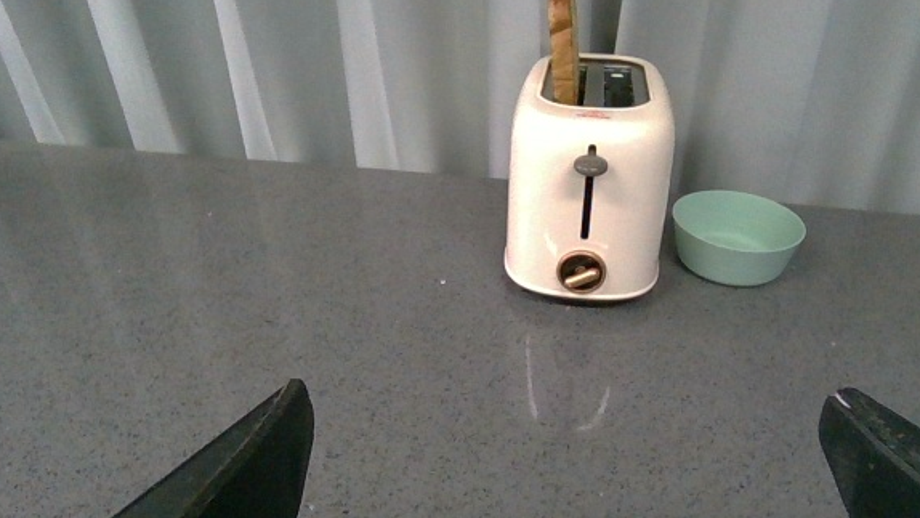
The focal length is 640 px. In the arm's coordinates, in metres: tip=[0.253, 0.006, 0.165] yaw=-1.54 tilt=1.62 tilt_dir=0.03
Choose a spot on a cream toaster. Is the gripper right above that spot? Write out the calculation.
Cream toaster: at (589, 177)
Going straight down, the gripper lands: below the image
Offset right in the image ≈ 0.055 m
Offset up in the image ≈ 0.367 m
Image right, in the arm's axes = (cos(yaw), sin(yaw)) = (cos(-1.54), sin(-1.54)) = (0.031, -1.000)
Image up, in the arm's axes = (-sin(yaw), cos(yaw)) = (1.000, 0.031)
Move = offset right · image right + offset up · image up = 0.055 · (0.031, -1.000) + 0.367 · (1.000, 0.031) = (0.369, -0.044) m
Goal = tip + move = (0.253, 0.006) + (0.369, -0.044) = (0.622, -0.038) m
Distance to move = √(0.369² + (-0.044)²) = 0.372 m
Lined up (within 0.02 m)? 0.372 ≥ 0.02, so no
